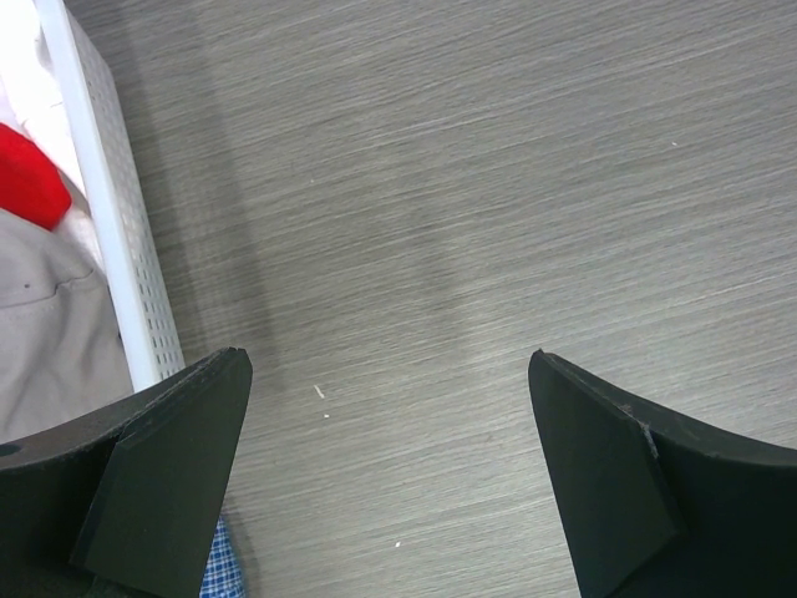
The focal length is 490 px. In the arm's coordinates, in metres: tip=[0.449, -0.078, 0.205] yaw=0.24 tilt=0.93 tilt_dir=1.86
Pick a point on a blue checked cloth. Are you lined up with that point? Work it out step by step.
Blue checked cloth: at (222, 569)
Going straight down, the gripper lands at: (409, 341)
Error right in the picture ≈ -0.122 m
Error up in the picture ≈ -0.147 m
Picture right, in the arm's axes = (cos(yaw), sin(yaw)) = (cos(0.24), sin(0.24)) = (0.971, 0.238)
Picture up, in the arm's axes = (-sin(yaw), cos(yaw)) = (-0.238, 0.971)
Move = error right × picture right + error up × picture up = -0.122 × (0.971, 0.238) + (-0.147) × (-0.238, 0.971) = (-0.083, -0.172) m
Target = tip + move = (0.449, -0.078) + (-0.083, -0.172) = (0.366, -0.250) m
Distance to move = √((-0.083)² + (-0.172)²) = 0.191 m
Lined up (within 0.02 m)? 0.191 ≥ 0.02, so no
